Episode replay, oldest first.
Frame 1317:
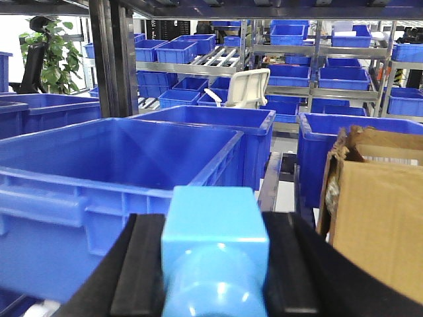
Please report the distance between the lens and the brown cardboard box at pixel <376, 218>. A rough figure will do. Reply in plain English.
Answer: I'd estimate 351 millimeters.
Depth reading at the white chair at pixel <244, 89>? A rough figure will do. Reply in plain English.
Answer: Roughly 2324 millimeters from the viewpoint.
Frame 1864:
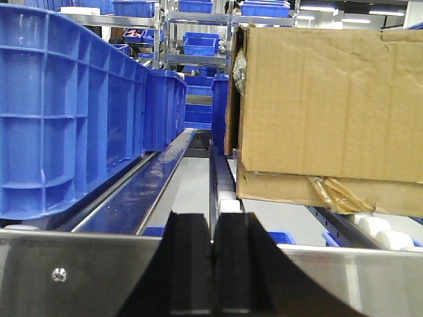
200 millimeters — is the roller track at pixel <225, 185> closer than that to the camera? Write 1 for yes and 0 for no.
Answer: 0
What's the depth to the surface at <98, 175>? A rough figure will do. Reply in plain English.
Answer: I'd say 363 millimeters.
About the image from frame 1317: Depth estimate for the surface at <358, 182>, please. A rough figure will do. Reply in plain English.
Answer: About 349 millimeters from the camera.
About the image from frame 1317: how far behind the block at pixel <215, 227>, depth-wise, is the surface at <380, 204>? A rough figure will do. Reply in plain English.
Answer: It's 253 millimeters farther away.
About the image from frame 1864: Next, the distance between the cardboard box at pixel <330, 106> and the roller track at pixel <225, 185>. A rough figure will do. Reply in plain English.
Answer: My estimate is 159 millimeters.
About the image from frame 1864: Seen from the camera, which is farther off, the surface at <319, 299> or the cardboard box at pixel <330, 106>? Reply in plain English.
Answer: the cardboard box at pixel <330, 106>
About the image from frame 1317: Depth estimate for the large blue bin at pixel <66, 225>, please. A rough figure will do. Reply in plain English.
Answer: 318 millimeters or so.
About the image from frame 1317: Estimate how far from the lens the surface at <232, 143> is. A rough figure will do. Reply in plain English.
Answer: The camera is 570 millimeters from the surface at <232, 143>.
